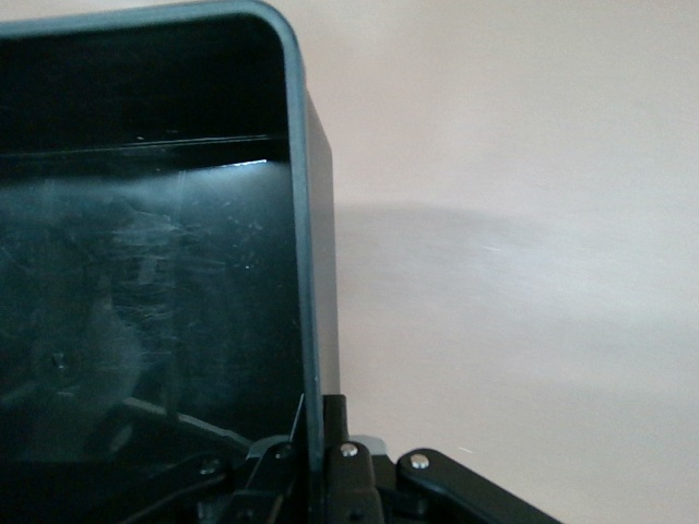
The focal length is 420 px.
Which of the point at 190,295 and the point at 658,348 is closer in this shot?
the point at 190,295

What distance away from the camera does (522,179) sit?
32.4 cm

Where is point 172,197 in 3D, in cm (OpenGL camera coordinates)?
(-9.1, 3.4, -21.2)

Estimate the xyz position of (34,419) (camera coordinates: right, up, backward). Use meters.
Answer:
(-0.175, -0.086, -0.231)

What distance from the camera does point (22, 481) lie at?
22.7cm

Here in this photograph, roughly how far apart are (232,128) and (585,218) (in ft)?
0.886

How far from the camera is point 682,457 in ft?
1.046

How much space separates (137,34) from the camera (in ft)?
0.338

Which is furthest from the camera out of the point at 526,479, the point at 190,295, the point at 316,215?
the point at 526,479

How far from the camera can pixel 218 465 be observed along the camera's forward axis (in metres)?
0.110

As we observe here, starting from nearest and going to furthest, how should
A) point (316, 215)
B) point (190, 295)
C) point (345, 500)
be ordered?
1. point (345, 500)
2. point (316, 215)
3. point (190, 295)

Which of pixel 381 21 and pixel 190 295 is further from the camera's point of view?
pixel 381 21

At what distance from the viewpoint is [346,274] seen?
1.064 feet

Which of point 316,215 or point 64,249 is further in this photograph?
point 64,249

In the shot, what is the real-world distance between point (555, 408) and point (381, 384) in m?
0.134

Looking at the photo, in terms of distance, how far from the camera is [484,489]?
9.8cm

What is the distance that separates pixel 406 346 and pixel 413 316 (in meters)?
0.024

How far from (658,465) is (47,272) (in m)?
0.432

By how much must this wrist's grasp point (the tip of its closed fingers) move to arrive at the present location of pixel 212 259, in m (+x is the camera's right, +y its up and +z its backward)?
(-0.060, 0.062, -0.049)

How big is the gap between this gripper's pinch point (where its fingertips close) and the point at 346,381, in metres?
0.161

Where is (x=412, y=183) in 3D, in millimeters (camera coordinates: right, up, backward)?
(46, 61, -325)

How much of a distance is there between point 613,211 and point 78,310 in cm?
36.6

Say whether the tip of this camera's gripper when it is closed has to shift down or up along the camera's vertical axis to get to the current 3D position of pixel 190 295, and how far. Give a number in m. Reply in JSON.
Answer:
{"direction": "up", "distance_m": 0.044}

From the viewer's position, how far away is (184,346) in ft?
0.718

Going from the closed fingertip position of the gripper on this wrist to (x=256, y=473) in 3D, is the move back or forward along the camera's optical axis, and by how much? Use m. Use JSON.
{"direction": "back", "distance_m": 0.056}

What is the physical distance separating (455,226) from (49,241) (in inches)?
10.25

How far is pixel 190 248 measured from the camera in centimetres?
21.4
